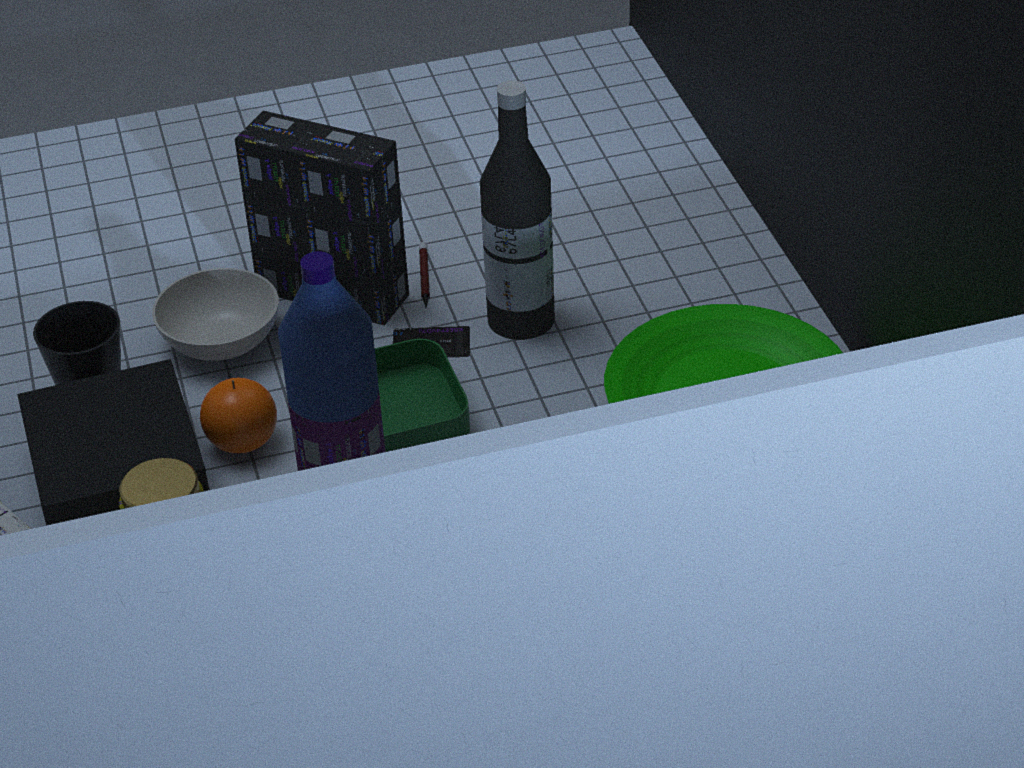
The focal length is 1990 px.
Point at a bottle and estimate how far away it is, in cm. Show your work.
Location: (517, 226)
Edges: (481, 211), (551, 208)
Size in pixels = √((551 − 481)² + (211 − 208)²) = 70 px
Physical size ≈ 7.6 cm
Depth = focal length × physical size ÷ size in pixels = 1990 × 7.6 ÷ 70 = 216.1 cm
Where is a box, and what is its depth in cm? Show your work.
Location: (324, 208)
Edges: (247, 224), (401, 211)
Size in pixels = √((401 − 247)² + (224 − 211)²) = 155 px
Physical size ≈ 18.0 cm
Depth = focal length × physical size ÷ size in pixels = 1990 × 18.0 ÷ 155 = 231.1 cm
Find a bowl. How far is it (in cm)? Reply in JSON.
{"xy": [216, 313], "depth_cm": 225.5}
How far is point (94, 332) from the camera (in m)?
2.159
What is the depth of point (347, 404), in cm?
186.9
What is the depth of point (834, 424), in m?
1.238
